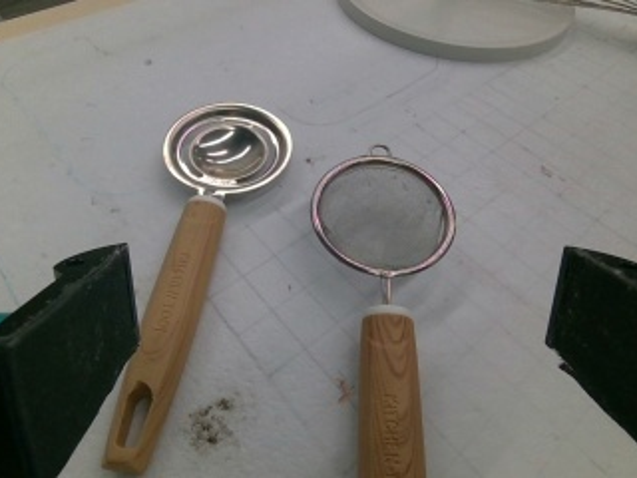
> depth of the egg separator at pixel (225, 152)
(in centimetres) Just the number.
24.4
> In terms of depth, which comes first from the camera: the point at (460, 22) or the point at (36, 415)?
point at (36, 415)
> The point at (60, 453) and the point at (158, 46): which of them is farther from the lens?
point at (158, 46)
> Estimate the distance between the camera and the point at (466, 449). (in centimetres) Just the number.
17.2
> Estimate the camera's range to the point at (496, 180). (in centimetres) Just the number.
26.4
> What's the camera's distance to the point at (566, 186) in centimetres? Just the number.
26.5
